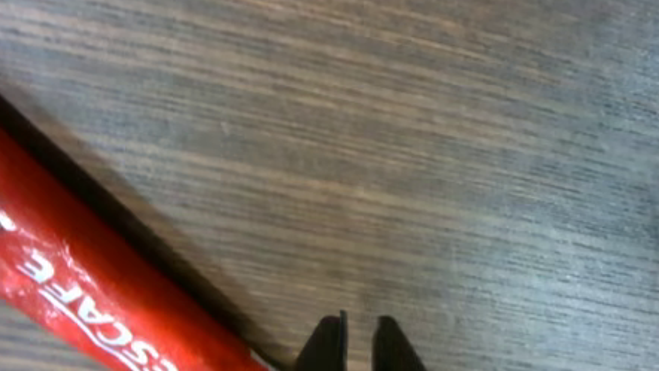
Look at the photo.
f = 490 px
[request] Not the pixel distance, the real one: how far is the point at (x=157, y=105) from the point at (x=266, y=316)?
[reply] 5.2 centimetres
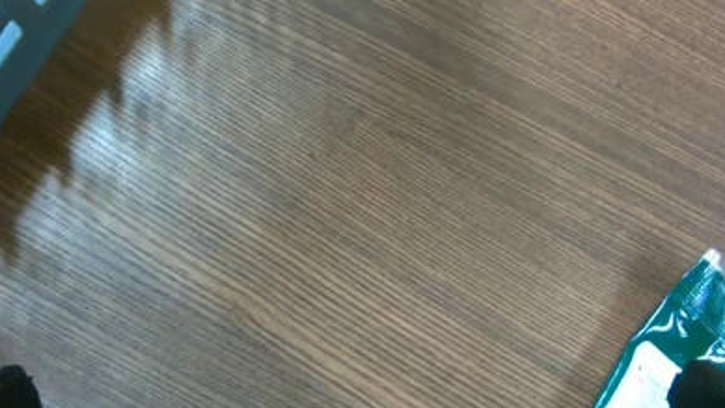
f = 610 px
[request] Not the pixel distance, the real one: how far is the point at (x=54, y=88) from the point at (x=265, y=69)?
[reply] 8.5 centimetres
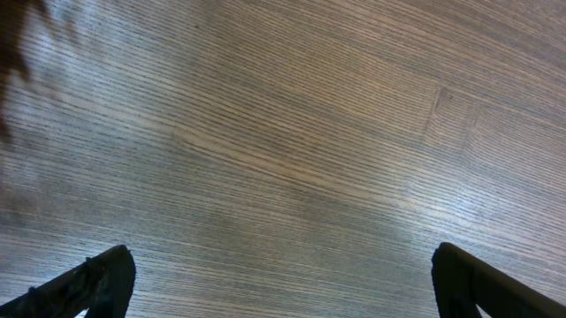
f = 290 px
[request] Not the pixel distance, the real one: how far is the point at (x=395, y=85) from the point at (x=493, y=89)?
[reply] 8.4 centimetres
